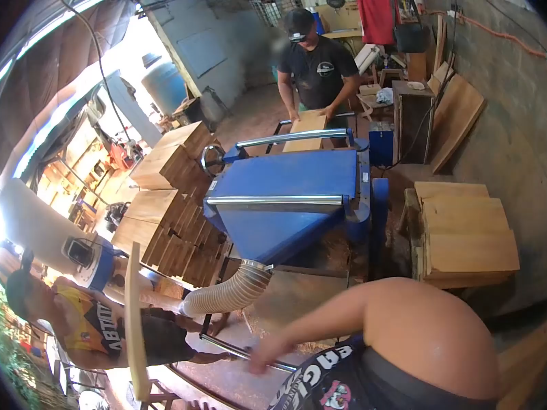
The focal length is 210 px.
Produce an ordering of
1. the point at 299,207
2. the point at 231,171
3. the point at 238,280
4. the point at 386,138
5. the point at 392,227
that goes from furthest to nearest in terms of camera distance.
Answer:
the point at 392,227 → the point at 231,171 → the point at 386,138 → the point at 299,207 → the point at 238,280

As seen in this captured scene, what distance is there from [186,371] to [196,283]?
109.6 cm

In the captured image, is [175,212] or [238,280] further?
[175,212]

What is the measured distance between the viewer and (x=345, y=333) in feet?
1.173

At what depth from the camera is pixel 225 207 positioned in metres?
0.836

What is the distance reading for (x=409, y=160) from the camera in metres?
1.571

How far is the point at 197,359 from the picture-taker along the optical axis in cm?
94.5

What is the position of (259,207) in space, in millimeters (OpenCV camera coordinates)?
(-49, 7, 743)

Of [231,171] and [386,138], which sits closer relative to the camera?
[386,138]

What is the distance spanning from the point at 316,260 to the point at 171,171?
0.849 m

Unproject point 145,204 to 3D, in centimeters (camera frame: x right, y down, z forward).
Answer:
(-77.6, -1.2, 110.7)

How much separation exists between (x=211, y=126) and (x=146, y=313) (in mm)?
2864

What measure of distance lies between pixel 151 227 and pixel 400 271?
65.11 inches

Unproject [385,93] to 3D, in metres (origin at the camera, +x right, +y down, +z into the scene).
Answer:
(1.258, -1.301, 1.922)

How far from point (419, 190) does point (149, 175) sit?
148.9cm

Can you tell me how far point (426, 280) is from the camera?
26.76 inches

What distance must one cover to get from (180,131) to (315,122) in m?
0.848

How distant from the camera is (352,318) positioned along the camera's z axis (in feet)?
1.151

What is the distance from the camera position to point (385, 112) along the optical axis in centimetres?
217.8

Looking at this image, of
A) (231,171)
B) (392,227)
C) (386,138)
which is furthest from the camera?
(392,227)

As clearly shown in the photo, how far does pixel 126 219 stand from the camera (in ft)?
3.645

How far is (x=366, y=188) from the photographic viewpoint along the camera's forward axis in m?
0.693

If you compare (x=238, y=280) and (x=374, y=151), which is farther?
(x=374, y=151)
